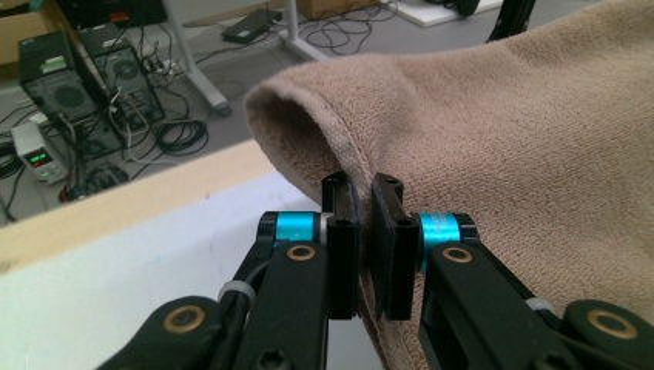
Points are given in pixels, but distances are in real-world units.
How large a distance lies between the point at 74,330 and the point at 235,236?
123 millimetres

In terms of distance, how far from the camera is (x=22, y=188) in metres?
1.27

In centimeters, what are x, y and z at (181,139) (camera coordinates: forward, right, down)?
(137.5, -60.1, -18.8)

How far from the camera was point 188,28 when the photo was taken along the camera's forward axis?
81.18 inches

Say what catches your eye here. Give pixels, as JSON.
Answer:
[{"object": "hem", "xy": [364, 168]}]

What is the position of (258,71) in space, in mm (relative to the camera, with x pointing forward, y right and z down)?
(1710, -352, -581)

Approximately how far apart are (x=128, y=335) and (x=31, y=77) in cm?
132.4

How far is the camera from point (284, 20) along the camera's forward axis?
6.713 feet

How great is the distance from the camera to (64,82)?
1.17 meters

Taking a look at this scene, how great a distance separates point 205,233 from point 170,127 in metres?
1.32

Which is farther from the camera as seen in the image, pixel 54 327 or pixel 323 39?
pixel 323 39

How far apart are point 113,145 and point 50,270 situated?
1.30 meters

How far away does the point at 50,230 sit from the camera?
0.29 meters

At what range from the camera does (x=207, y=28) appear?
2.10m

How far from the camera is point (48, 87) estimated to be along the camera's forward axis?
1157mm

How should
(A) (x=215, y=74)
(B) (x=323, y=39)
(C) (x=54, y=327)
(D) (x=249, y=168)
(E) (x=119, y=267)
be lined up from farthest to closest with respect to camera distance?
1. (B) (x=323, y=39)
2. (A) (x=215, y=74)
3. (D) (x=249, y=168)
4. (E) (x=119, y=267)
5. (C) (x=54, y=327)

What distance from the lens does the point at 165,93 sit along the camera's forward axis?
1.61 metres

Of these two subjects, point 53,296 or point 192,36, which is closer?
point 53,296
